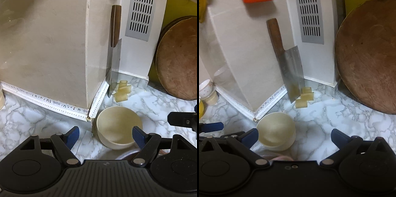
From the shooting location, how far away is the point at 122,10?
285 mm

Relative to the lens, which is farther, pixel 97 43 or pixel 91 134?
pixel 91 134

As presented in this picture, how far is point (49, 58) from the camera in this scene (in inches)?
7.96

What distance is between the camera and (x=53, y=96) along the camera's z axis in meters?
0.286

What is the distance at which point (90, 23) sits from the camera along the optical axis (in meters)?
0.147

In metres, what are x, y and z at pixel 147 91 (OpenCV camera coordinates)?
(0.208, -0.028, 0.453)

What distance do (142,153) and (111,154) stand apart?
0.228m

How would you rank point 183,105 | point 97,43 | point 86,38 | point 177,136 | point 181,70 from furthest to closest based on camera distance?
1. point 183,105
2. point 181,70
3. point 97,43
4. point 86,38
5. point 177,136

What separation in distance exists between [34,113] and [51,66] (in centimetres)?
21.5

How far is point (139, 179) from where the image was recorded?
0.140 feet

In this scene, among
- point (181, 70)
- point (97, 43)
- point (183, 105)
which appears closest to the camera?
point (97, 43)

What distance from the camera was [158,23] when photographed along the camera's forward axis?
10.78 inches

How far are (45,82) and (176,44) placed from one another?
41.5 centimetres

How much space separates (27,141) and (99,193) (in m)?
0.075

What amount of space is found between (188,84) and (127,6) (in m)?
0.386

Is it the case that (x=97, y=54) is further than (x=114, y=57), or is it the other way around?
(x=114, y=57)

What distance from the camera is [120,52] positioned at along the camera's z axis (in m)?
0.375

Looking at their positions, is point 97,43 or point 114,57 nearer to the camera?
point 97,43

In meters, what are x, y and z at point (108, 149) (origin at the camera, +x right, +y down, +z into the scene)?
(0.026, 0.134, 0.277)

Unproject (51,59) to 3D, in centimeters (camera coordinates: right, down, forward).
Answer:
(-9.3, -7.7, 20.3)

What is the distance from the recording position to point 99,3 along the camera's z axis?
0.480 ft

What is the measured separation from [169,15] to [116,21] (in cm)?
24.8

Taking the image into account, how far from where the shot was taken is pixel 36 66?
0.755ft
